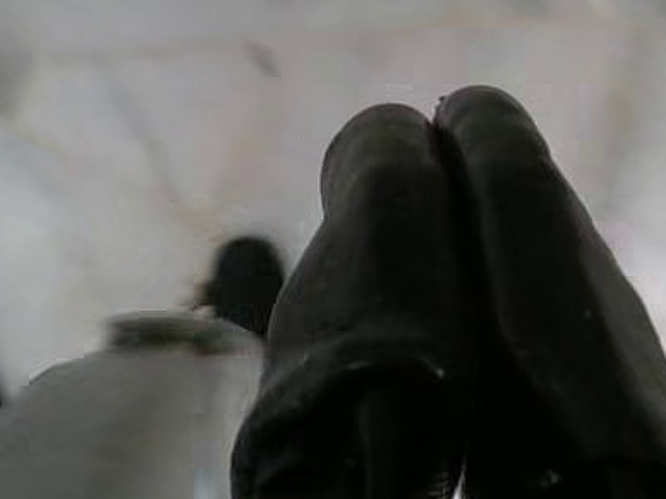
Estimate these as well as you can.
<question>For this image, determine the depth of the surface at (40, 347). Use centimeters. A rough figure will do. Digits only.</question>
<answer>66</answer>
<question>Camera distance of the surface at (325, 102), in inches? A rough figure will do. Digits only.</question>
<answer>25</answer>
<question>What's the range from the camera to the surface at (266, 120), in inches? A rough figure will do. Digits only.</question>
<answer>25</answer>
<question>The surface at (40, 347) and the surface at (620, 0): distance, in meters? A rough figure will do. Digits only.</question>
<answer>0.64</answer>
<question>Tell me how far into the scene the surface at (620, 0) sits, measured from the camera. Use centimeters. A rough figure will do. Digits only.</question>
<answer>65</answer>
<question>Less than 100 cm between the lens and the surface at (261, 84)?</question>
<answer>Yes.</answer>
